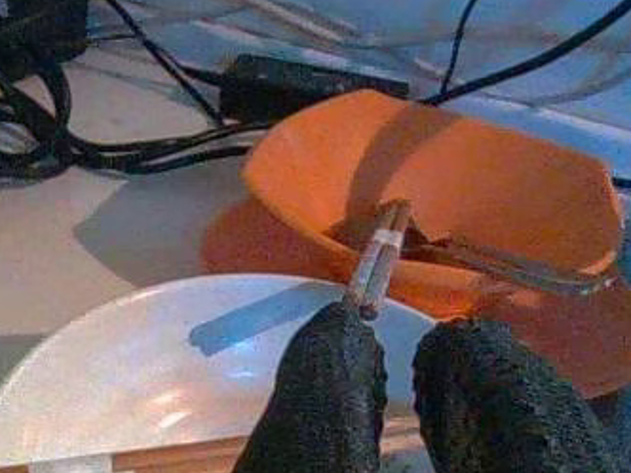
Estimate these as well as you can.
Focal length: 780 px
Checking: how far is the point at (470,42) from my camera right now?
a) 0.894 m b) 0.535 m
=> b) 0.535 m
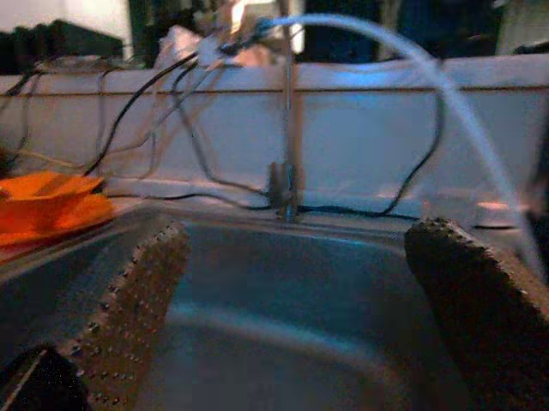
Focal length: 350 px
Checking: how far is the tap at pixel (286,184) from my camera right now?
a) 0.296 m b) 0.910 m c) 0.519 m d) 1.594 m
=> c) 0.519 m
